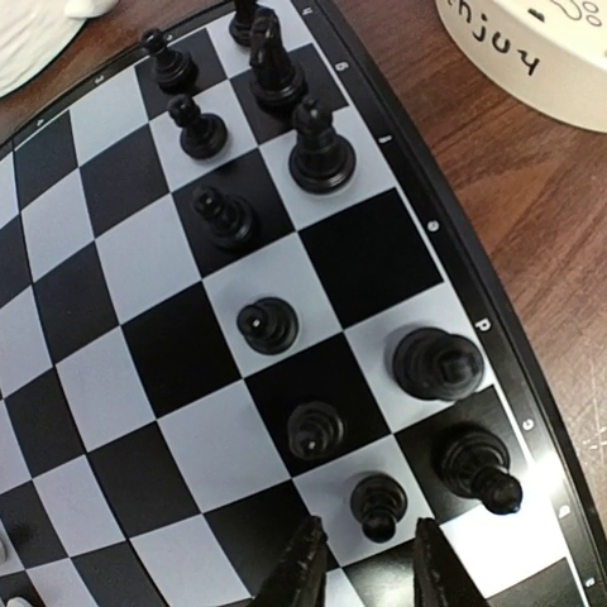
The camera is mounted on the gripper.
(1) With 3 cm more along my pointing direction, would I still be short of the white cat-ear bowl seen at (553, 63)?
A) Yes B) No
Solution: A
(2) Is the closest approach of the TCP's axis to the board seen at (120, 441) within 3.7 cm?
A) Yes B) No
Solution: B
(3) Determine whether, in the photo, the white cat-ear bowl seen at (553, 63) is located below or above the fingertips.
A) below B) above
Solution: B
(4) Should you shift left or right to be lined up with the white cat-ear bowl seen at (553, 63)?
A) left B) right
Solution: B
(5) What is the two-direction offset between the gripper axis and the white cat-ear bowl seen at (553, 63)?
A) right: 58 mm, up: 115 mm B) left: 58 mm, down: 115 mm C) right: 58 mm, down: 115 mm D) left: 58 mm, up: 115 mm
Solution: A
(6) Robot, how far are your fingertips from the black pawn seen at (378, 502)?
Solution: 13 mm
